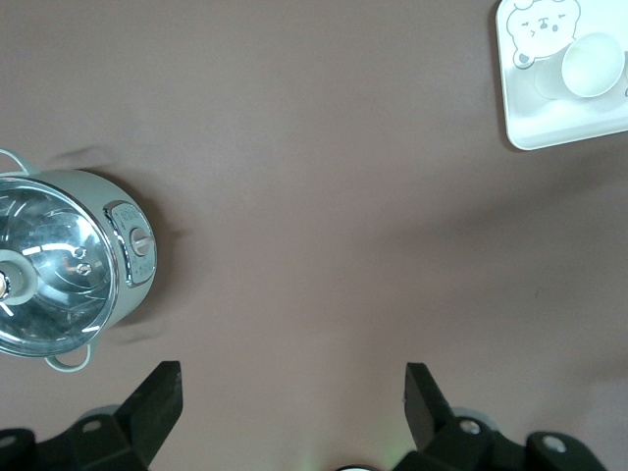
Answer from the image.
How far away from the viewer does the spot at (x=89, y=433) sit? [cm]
10.4 cm
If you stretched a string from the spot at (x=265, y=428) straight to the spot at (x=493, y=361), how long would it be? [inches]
16.4 in
